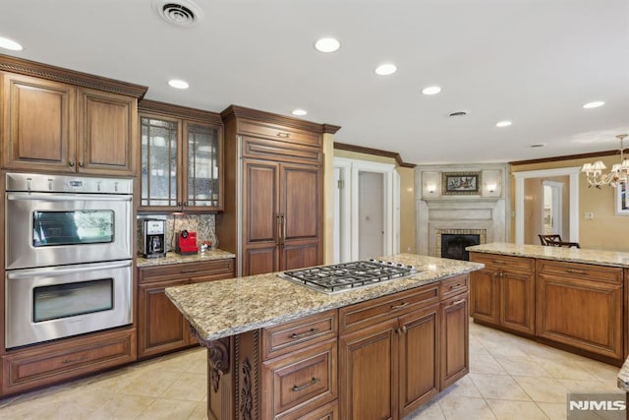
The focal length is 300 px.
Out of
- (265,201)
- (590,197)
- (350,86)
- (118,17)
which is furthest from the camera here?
(590,197)

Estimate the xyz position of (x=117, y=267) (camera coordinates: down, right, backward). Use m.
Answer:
(0.48, -1.67, -2.51)

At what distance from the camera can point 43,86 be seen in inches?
88.6

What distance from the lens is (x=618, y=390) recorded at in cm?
235

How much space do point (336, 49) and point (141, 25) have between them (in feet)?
3.86

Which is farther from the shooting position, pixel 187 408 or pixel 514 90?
pixel 514 90

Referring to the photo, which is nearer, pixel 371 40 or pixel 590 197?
pixel 371 40

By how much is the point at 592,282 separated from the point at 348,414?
2.64m

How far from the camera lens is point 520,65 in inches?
85.6

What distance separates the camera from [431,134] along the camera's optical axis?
14.0 feet

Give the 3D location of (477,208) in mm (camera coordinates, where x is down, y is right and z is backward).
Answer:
(-45, 3743, -6828)

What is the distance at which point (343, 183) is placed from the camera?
16.2 ft

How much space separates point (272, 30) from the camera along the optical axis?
1758 millimetres

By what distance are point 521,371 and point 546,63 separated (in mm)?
2502

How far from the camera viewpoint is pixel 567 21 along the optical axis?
5.45 feet

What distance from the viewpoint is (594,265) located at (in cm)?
268

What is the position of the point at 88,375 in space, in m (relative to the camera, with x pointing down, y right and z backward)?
(1.38, -1.88, -2.47)

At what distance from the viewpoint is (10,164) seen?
2133 mm

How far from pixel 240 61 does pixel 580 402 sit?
351cm

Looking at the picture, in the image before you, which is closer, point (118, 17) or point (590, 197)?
point (118, 17)

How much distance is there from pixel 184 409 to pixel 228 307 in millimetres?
1288

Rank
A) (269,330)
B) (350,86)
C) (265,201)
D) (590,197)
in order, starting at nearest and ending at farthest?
(269,330) → (350,86) → (265,201) → (590,197)

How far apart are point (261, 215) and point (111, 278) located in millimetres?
1462
